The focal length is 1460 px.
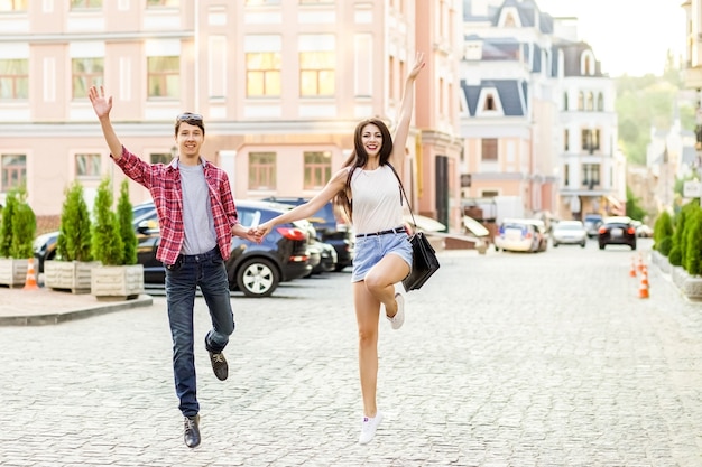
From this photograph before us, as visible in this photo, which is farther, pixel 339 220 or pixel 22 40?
pixel 22 40

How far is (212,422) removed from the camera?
9625mm

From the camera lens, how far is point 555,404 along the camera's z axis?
1063cm

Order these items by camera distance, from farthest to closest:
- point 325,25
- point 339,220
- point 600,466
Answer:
point 325,25 > point 339,220 > point 600,466

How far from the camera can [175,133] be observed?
8.87 m

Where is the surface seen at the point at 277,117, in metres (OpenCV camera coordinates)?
(-2.61, -4.14, 51.69)

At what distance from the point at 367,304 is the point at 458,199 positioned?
59220 mm

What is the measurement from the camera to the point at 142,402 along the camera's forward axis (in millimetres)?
10562

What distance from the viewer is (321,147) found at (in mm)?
51531

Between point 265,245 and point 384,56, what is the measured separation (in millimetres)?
28098

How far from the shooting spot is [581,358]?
1411cm

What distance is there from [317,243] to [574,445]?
18.7 meters

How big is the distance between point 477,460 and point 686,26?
129ft

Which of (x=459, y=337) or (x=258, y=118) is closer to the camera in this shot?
(x=459, y=337)

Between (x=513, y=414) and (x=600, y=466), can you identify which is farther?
(x=513, y=414)

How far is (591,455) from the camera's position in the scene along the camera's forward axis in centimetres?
843

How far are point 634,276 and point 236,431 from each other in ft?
87.6

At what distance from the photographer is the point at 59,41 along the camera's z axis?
53.3 m

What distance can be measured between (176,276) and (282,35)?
142 feet

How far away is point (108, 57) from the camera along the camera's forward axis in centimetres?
5312

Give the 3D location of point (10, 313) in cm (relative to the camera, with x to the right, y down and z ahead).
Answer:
(-425, 99, 1817)

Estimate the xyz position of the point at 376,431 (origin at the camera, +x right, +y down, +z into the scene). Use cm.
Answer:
(16, 125, 920)

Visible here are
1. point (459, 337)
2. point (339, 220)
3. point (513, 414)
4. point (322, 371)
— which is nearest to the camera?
point (513, 414)
